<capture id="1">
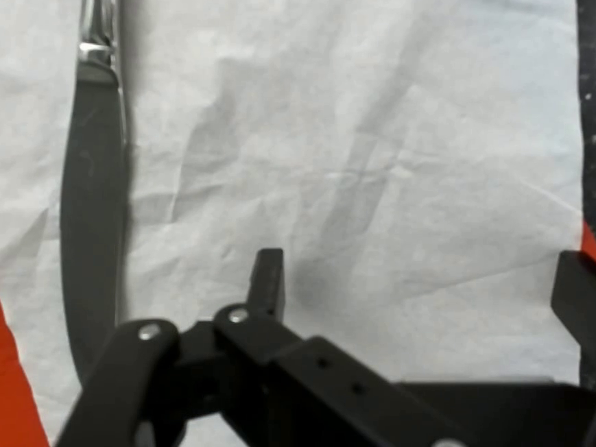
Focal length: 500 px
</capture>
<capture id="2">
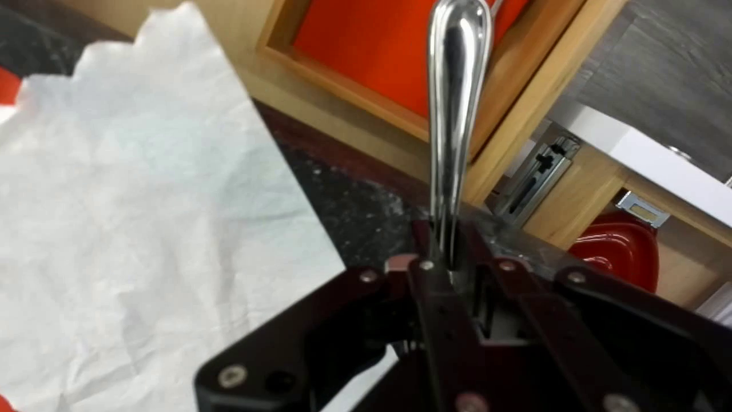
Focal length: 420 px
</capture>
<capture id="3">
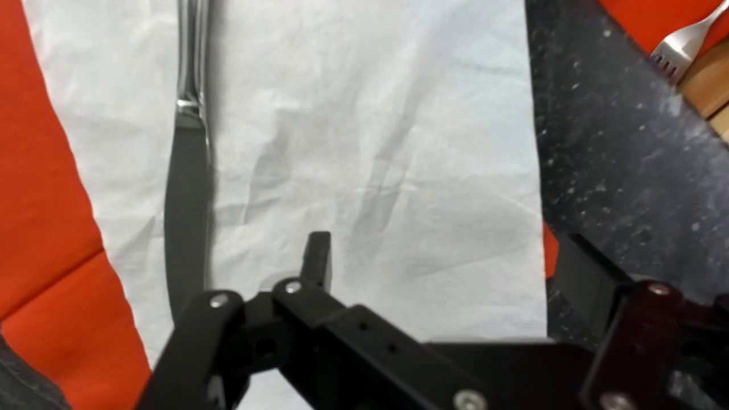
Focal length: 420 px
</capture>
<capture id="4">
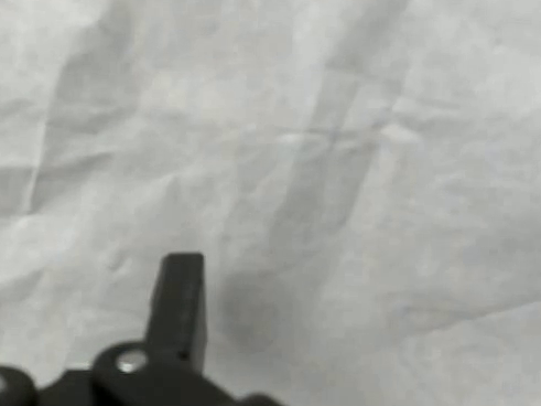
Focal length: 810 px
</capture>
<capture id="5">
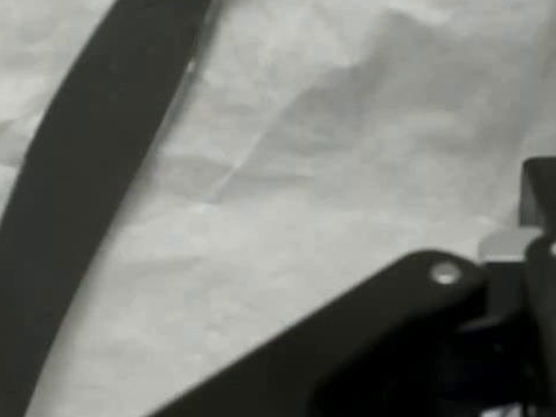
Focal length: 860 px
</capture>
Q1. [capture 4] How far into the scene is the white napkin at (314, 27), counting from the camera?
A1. 156 mm

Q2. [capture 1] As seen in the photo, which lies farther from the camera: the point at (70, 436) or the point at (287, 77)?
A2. the point at (287, 77)

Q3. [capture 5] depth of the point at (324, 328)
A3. 109 mm

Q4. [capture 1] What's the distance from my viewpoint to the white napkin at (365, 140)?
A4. 157 mm

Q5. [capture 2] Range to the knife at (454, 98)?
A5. 153 mm

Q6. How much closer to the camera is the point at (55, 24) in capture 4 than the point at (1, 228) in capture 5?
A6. 32 mm

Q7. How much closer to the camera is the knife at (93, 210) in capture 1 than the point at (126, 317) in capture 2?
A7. 39 mm

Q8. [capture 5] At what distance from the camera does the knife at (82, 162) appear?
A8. 182 mm

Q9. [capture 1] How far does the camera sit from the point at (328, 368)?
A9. 90 mm

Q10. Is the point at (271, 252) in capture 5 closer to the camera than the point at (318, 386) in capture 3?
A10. nope

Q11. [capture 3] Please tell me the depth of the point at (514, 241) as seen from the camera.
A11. 185 mm

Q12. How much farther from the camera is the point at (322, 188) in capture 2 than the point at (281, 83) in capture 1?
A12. 30 mm

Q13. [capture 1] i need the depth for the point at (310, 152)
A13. 160 mm

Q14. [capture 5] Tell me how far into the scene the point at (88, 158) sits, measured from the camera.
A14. 181 mm

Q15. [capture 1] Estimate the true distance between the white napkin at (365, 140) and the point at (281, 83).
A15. 32 mm

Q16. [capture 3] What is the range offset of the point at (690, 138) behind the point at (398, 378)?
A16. 94 mm

